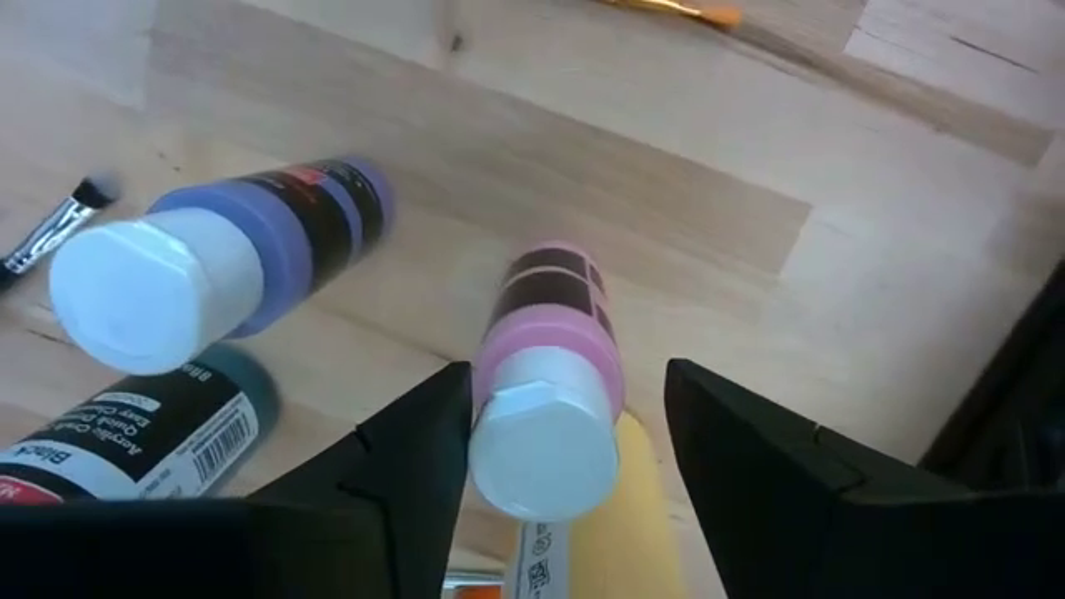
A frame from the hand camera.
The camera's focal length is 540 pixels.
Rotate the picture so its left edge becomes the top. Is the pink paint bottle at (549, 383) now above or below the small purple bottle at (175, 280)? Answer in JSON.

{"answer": "below"}

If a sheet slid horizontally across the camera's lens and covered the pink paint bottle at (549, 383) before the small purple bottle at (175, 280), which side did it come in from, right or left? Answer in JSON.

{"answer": "right"}

